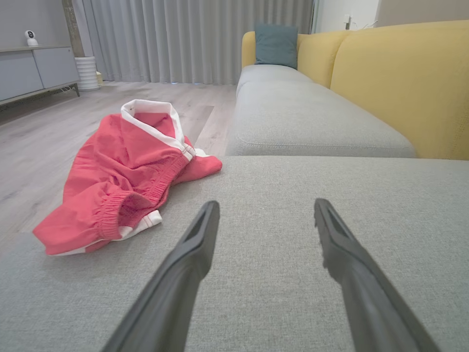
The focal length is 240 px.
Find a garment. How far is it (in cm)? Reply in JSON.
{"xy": [123, 178], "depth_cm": 29.8}
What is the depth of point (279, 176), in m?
0.397
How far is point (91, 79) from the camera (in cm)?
273.3
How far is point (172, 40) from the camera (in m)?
3.237
